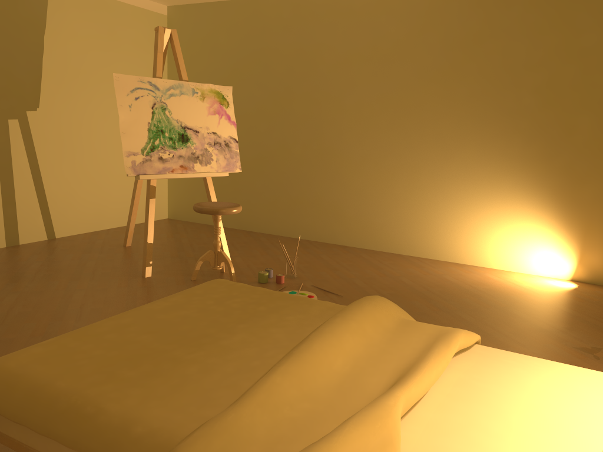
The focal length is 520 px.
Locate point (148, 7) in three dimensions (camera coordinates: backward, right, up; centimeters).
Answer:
(-558, -163, 234)

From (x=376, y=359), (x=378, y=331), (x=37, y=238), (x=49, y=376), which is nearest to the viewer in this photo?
(x=49, y=376)

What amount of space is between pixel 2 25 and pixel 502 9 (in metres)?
4.05

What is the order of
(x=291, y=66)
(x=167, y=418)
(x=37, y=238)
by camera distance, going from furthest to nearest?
(x=291, y=66) > (x=37, y=238) > (x=167, y=418)

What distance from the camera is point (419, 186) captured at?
4.73 metres

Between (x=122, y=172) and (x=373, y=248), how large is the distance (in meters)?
2.76

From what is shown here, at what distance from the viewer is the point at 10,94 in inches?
172

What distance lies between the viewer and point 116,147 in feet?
17.8

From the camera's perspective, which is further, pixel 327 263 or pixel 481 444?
pixel 327 263

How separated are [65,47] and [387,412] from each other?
15.7 ft

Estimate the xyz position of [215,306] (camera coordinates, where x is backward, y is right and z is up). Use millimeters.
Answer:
(-2003, -331, -308)

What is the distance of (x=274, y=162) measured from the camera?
17.8ft

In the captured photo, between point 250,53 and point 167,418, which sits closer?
point 167,418

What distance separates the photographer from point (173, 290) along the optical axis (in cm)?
354

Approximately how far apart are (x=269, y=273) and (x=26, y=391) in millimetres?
2609

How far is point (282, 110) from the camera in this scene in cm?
529

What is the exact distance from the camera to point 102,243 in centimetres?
481

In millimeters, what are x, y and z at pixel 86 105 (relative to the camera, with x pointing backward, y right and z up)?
(-5053, -2077, 1165)

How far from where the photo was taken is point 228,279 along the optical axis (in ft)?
12.6

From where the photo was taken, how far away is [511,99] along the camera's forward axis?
4.27 meters

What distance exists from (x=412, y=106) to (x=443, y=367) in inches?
139

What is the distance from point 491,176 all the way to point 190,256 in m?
2.65

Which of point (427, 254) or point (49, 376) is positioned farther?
point (427, 254)
